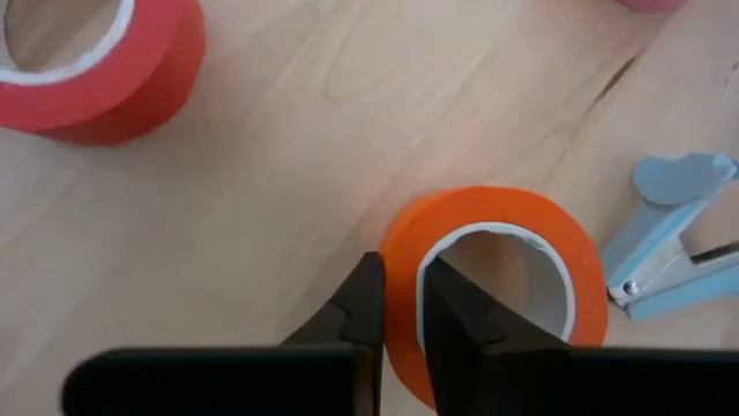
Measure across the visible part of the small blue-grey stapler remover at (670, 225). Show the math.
Actual size ~ 4.8 cm
Edge pixels: (670, 157), (670, 309)
Apparent size = 309 - 157 = 152 px
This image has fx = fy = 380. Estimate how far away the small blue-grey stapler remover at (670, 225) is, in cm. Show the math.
Distance = focal length * actual size / apparent size = 380 * 4.8 / 152 = 12.0 cm
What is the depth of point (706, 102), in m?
0.141
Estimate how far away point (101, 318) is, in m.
0.102
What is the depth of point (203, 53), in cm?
10.6
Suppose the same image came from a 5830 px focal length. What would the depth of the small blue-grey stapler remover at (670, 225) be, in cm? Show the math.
Distance = focal length * actual size / apparent size = 5830 * 4.8 / 152 = 184.1 cm
